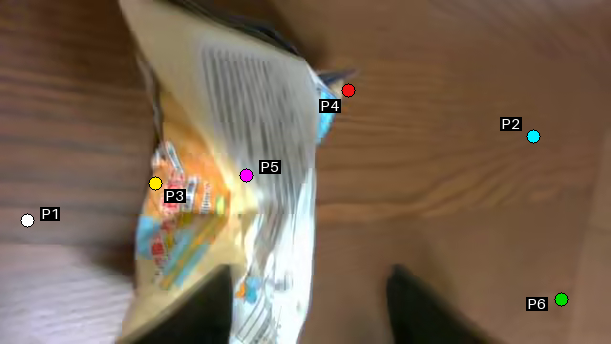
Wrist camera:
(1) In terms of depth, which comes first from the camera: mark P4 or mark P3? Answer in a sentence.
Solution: Depth-wise, of mark P4 and mark P3, the nearer is mark P3.
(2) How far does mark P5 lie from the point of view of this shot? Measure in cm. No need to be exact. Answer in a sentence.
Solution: From the lens, mark P5 is about 12 centimetres away.
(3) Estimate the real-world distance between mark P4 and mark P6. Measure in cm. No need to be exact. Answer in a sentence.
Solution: The estimated distance from mark P6 to mark P4 is 62 centimetres.
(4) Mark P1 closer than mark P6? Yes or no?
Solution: yes
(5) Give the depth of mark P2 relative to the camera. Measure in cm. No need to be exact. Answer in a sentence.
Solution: In camera coordinates, mark P2 has a depth of 40 centimetres.
